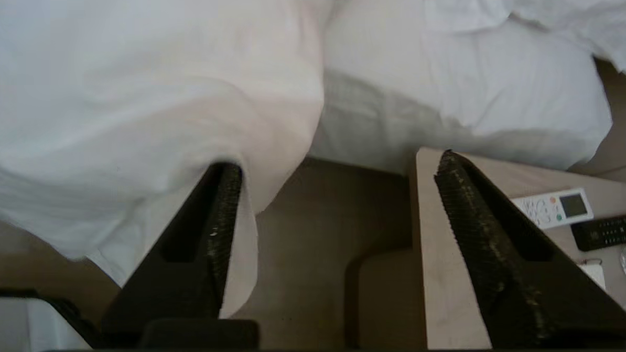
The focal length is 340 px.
the bedside table at pixel x=454, y=278 ↔ the spot at x=475, y=332 distance (cm) ... 6.7
more distant of the spot at x=394, y=88 / the spot at x=562, y=191 ... spot at x=562, y=191
the bedside table at pixel x=454, y=278 range from camera (cm) ... 43.6
Euclidean distance the spot at x=562, y=191 to the spot at x=394, y=88 (cm) ... 32.9
the spot at x=587, y=19/the spot at x=444, y=312 farther from lens ... spot at x=587, y=19
